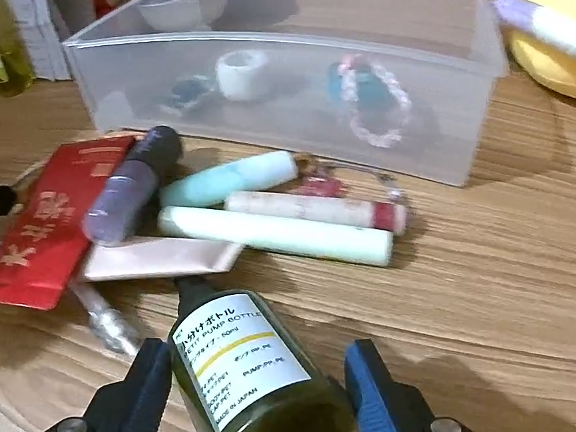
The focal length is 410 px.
Which side of the frame, left or right, would you cut away to lose the purple tube while keeping the red paper envelope?
Answer:
right
If one person said the red paper envelope is left of the purple tube and another said the purple tube is left of the red paper envelope, which claim would be wrong, the first claim or the second claim?
Answer:
the second claim
